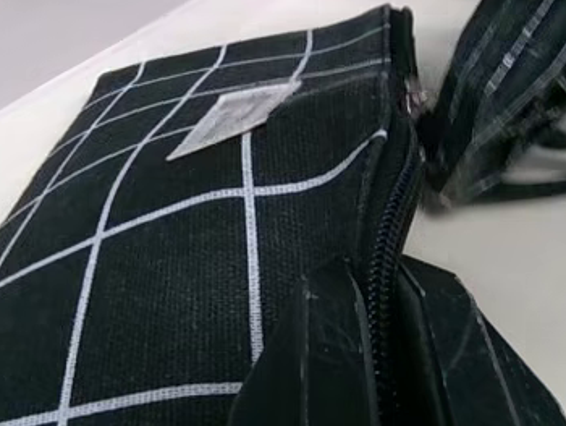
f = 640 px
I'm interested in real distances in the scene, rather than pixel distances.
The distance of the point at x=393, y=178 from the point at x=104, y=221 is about 7 centimetres.
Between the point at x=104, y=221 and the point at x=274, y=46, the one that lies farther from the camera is the point at x=274, y=46.
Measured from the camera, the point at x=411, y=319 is 7 centimetres away.
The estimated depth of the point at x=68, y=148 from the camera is 22 centimetres.
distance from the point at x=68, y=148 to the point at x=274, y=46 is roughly 8 centimetres
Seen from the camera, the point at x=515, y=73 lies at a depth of 14 centimetres.
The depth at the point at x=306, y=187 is 12 centimetres.
